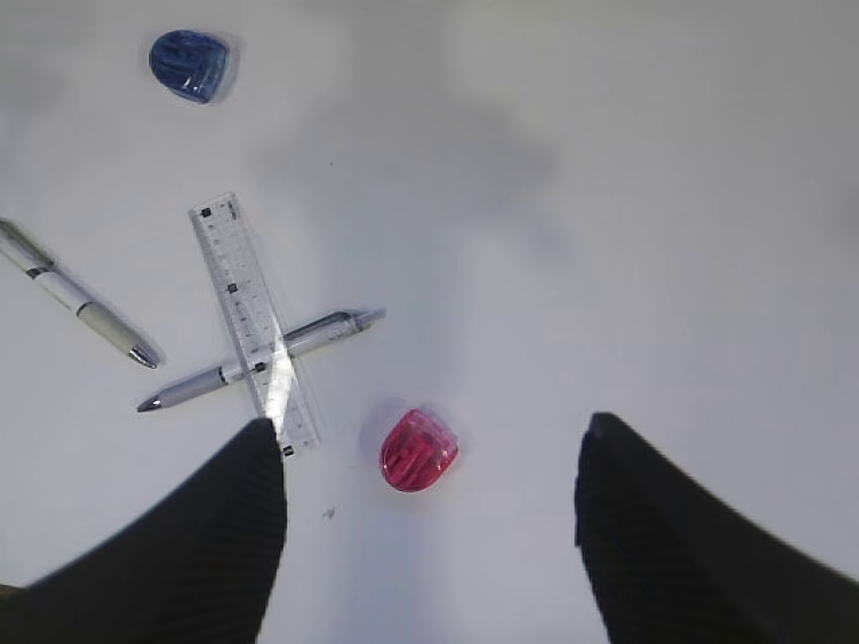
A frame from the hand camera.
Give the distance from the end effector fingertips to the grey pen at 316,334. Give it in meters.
0.266 meters
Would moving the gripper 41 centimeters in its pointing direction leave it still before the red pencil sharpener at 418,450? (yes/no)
no
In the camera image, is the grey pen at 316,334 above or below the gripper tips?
above
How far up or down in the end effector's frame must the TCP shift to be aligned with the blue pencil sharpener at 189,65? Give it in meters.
up: 0.036 meters
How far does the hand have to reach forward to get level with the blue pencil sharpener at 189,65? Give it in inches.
12.3 inches
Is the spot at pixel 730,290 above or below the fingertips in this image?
above
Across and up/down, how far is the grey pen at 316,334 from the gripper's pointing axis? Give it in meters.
left: 0.059 meters, down: 0.104 meters
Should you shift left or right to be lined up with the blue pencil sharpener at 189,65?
left
